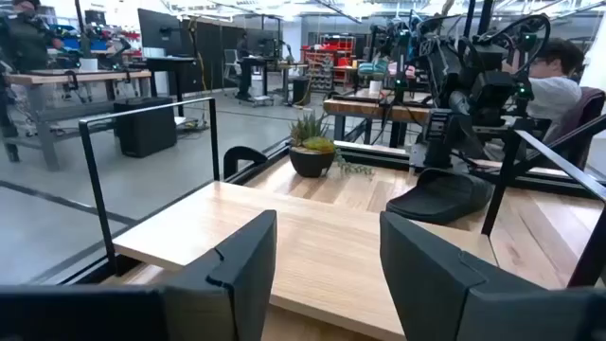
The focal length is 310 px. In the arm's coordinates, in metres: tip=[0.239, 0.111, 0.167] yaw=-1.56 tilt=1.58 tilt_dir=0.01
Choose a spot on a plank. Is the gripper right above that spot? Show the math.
Plank: at (218, 223)
Spot straight below the gripper: below the picture
Error right in the picture ≈ -0.115 m
Error up in the picture ≈ 0.246 m
Picture right, in the arm's axes = (cos(yaw), sin(yaw)) = (cos(-1.56), sin(-1.56)) = (0.011, -1.000)
Picture up, in the arm's axes = (-sin(yaw), cos(yaw)) = (1.000, 0.011)
Move = error right · picture right + error up · picture up = -0.115 · (0.011, -1.000) + 0.246 · (1.000, 0.011) = (0.245, 0.118) m
Target = tip + move = (0.239, 0.111) + (0.245, 0.118) = (0.484, 0.229) m
Length of the move = √(0.245² + 0.118²) = 0.272 m
Lined up (within 0.02 m)? 0.272 ≥ 0.02, so no
